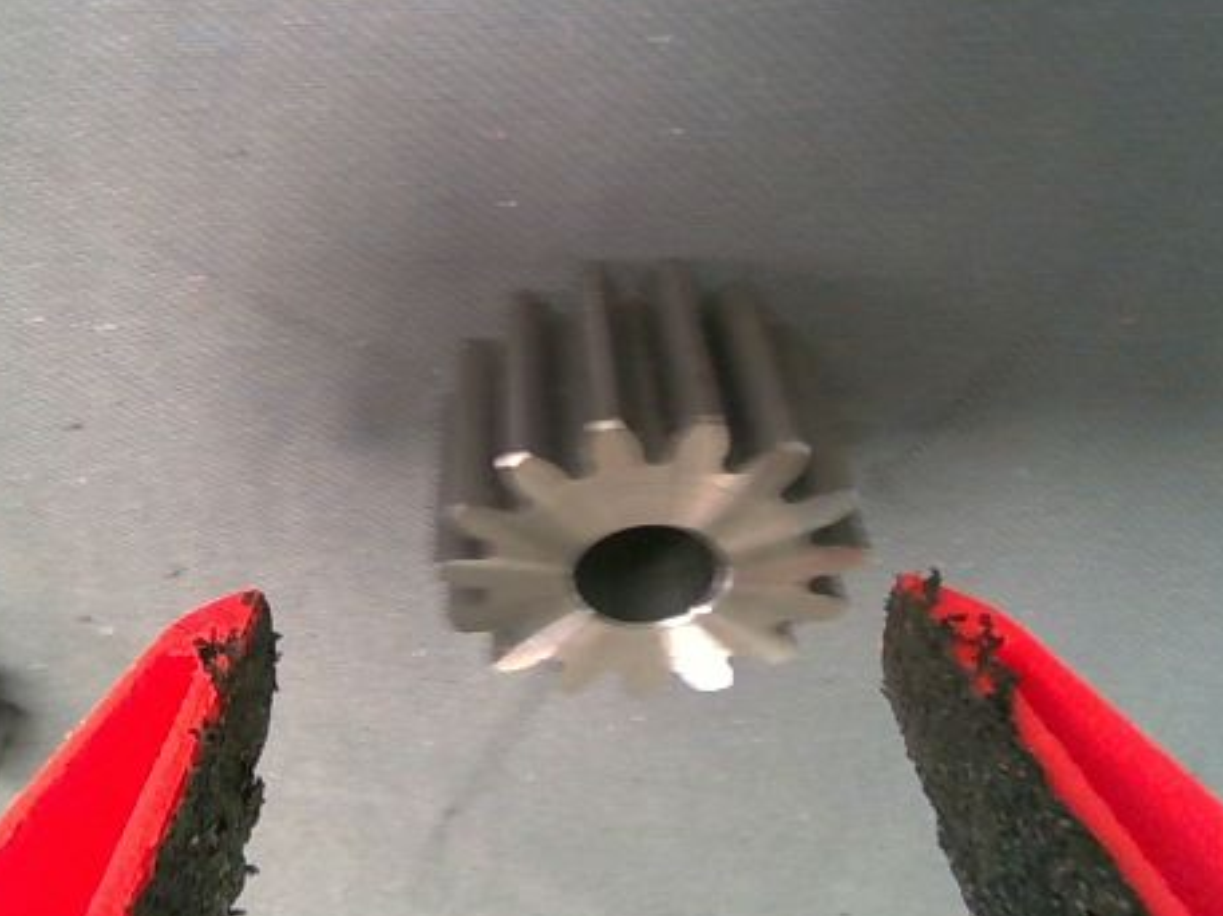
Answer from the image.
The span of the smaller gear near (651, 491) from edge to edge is 3.8 cm.
